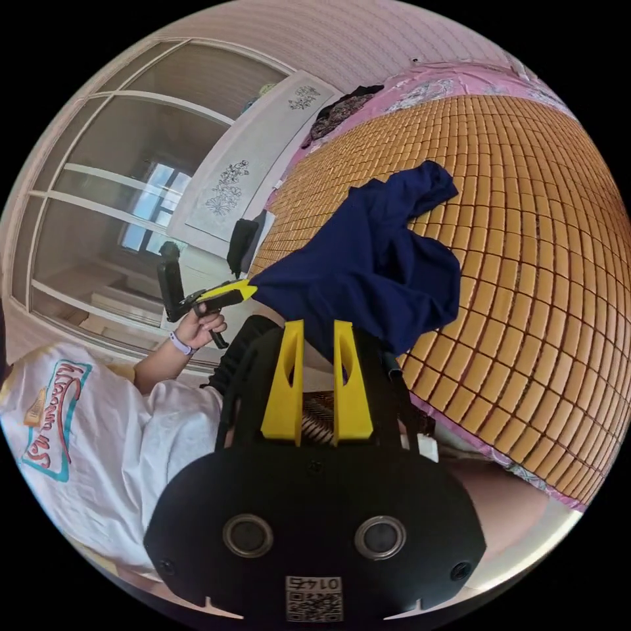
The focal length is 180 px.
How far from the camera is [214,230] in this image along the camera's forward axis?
95.8 centimetres

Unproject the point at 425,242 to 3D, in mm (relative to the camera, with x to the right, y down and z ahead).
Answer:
(144, -104, 206)

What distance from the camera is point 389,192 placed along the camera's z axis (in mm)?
213

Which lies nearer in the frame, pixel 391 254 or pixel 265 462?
pixel 265 462

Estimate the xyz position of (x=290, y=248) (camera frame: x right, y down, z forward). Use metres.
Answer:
(-0.083, -0.229, 0.547)

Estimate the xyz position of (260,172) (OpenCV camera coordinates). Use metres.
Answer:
(-0.367, -0.972, 0.940)

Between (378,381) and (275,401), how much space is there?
45mm

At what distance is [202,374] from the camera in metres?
1.29

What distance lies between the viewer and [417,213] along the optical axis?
23.3 cm

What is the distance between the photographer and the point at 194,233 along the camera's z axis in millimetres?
911

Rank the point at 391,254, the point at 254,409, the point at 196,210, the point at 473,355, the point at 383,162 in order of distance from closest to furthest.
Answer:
the point at 254,409, the point at 473,355, the point at 391,254, the point at 383,162, the point at 196,210

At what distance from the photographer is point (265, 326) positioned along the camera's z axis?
0.48 metres

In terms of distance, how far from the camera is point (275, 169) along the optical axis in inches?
38.11

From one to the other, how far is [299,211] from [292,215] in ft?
0.15

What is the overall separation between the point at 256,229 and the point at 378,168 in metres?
0.64

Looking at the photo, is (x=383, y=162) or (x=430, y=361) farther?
(x=383, y=162)

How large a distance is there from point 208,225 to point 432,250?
1205mm

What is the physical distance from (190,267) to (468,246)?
4.455 feet

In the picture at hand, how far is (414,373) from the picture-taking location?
19.7cm

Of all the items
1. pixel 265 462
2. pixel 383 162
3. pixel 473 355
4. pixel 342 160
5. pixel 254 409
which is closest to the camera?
pixel 265 462

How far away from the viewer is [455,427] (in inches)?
5.94

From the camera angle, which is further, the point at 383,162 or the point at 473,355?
the point at 383,162

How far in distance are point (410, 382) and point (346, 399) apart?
0.17 metres
